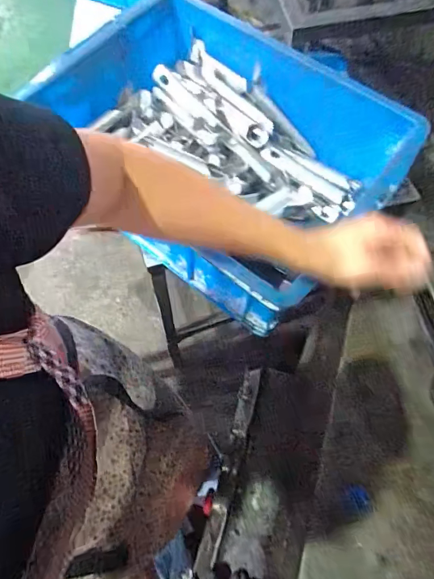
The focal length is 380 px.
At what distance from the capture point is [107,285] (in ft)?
4.238

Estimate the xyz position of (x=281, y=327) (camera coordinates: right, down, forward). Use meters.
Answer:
(0.200, 0.119, 1.178)

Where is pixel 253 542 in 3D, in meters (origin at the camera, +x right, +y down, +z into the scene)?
(0.051, 0.361, 0.540)

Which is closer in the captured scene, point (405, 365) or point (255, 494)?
point (405, 365)

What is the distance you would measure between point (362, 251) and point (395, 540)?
0.295m

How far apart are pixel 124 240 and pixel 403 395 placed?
106.9 centimetres

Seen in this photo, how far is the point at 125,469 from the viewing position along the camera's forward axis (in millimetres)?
476

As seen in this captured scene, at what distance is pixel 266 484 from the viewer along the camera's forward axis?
1.895 ft

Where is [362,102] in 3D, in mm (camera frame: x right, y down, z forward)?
(208, -268, 544)

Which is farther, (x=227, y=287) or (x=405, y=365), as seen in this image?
(x=227, y=287)

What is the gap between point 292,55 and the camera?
0.557 m

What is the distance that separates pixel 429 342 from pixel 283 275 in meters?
0.193

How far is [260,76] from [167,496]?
26.86 inches

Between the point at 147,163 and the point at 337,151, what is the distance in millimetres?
419

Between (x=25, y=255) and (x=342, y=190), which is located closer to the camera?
(x=25, y=255)

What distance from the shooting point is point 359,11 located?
32.92 inches

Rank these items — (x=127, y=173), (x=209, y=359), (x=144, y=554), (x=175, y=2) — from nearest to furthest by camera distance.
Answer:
(x=127, y=173) < (x=144, y=554) < (x=175, y=2) < (x=209, y=359)

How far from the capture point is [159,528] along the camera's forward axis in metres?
0.572

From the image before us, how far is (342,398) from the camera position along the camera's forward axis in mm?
437

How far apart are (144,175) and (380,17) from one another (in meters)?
0.855

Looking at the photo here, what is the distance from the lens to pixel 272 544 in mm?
532

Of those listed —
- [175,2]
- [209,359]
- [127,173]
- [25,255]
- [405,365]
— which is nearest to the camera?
[25,255]

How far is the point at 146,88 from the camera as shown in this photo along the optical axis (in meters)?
0.636
